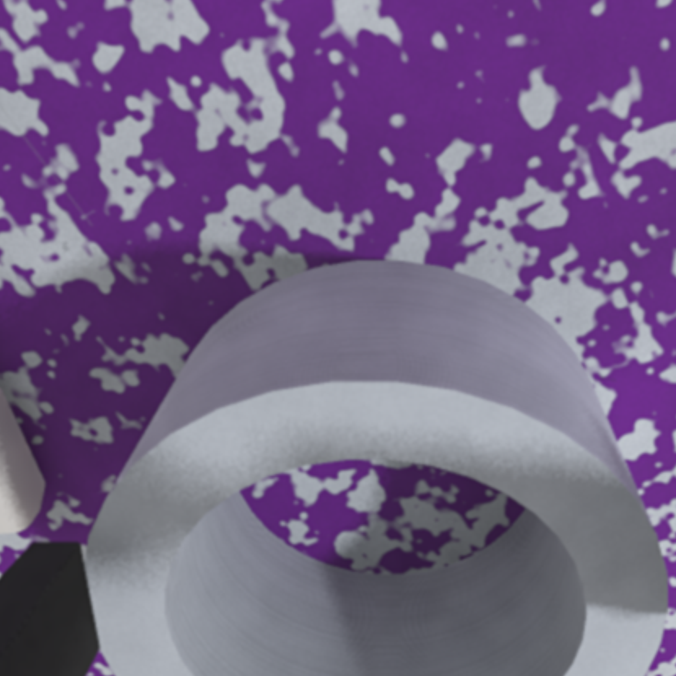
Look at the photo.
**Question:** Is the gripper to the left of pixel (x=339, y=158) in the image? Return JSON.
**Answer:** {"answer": false}

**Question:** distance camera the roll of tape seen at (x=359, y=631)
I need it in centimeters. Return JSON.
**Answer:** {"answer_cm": 17.0}

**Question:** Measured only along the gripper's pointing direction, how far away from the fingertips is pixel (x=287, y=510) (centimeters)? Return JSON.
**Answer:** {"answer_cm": 5.9}

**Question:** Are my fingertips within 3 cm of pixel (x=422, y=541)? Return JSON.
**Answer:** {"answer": false}

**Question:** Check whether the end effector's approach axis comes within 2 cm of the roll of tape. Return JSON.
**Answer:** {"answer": false}

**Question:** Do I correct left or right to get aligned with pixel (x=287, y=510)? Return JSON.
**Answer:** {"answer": "left"}

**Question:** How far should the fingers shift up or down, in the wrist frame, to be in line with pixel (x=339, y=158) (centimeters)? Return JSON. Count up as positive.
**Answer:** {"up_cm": 6.4}

